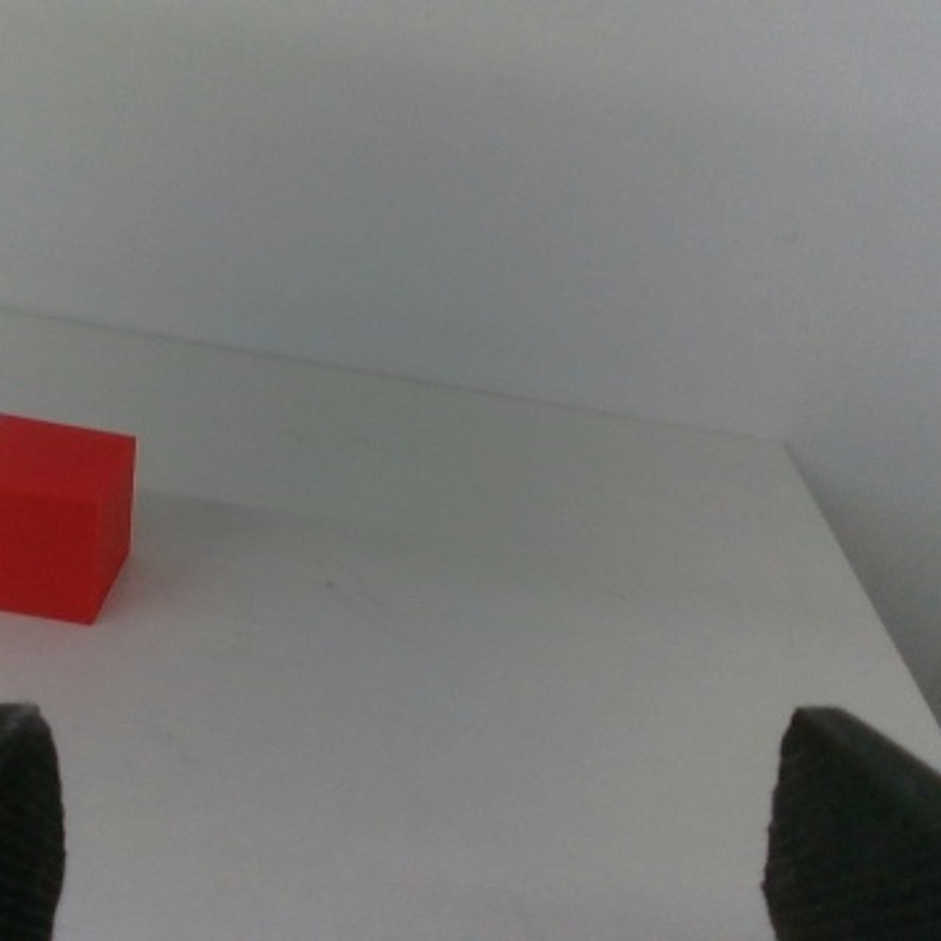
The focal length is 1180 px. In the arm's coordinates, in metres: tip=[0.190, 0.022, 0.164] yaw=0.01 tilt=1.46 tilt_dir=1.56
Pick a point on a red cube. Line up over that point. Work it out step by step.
Red cube: at (37, 484)
Going straight down, the gripper lands: below the image
Offset right in the image ~ -0.094 m
Offset up in the image ~ 0.258 m
Image right, in the arm's axes = (cos(yaw), sin(yaw)) = (cos(0.01), sin(0.01)) = (1.000, 0.010)
Image up, in the arm's axes = (-sin(yaw), cos(yaw)) = (-0.010, 1.000)
Move = offset right * image right + offset up * image up = -0.094 * (1.000, 0.010) + 0.258 * (-0.010, 1.000) = (-0.097, 0.257) m
Target = tip + move = (0.190, 0.022) + (-0.097, 0.257) = (0.093, 0.279) m
Length of the move = sqrt((-0.097)**2 + 0.257**2) = 0.275 m
Lined up before the move (within 0.02 m)? 0.275 >= 0.02, so no
